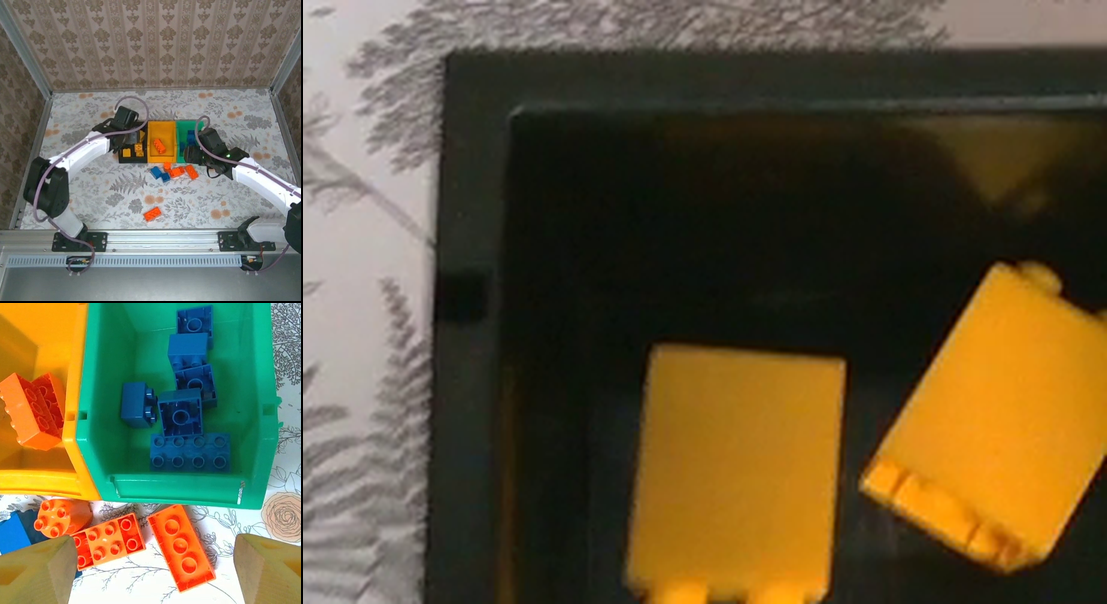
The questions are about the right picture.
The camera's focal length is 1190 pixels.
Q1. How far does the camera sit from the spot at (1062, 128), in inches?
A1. Estimated at 6.4 inches.

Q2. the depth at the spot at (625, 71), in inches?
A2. About 6.3 inches.

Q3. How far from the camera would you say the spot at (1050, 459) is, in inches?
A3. Roughly 7.3 inches from the viewpoint.

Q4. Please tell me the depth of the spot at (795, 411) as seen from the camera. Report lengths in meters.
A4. Around 0.189 meters.

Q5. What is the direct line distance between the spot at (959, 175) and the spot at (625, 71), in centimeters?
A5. Looks like 5.1 centimeters.

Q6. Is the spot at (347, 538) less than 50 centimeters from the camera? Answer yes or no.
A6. Yes.

